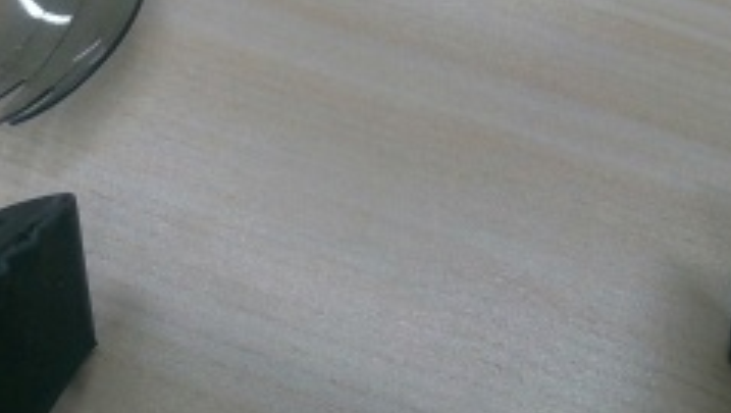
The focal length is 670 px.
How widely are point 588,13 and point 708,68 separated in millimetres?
24

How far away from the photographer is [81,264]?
80 mm

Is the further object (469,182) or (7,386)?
(469,182)

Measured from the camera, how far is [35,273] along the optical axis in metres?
0.070

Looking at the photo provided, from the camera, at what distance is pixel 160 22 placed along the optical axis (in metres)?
0.122

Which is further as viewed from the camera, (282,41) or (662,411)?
(282,41)

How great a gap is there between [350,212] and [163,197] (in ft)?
0.101

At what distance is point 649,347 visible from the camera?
4.02 inches

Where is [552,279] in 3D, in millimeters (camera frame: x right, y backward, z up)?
(29, -106, -11)

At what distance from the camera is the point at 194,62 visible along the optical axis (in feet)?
0.391

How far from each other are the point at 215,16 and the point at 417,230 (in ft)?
0.184

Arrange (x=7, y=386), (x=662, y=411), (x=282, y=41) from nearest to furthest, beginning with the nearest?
(x=7, y=386) → (x=662, y=411) → (x=282, y=41)

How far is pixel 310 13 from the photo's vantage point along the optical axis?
124 millimetres

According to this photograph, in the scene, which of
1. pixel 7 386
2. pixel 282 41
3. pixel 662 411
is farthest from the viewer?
pixel 282 41

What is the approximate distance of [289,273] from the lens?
0.104m

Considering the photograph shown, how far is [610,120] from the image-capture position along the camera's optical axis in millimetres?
117

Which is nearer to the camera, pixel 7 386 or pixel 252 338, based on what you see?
pixel 7 386

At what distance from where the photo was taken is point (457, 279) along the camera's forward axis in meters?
0.105

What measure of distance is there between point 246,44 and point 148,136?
2.5 centimetres

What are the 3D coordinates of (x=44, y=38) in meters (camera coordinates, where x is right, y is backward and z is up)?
(-0.056, -0.112, 0.029)

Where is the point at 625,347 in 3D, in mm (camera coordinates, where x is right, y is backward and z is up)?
(39, -102, -21)

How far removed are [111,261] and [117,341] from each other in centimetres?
1.3

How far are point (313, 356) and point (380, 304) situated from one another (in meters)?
0.013
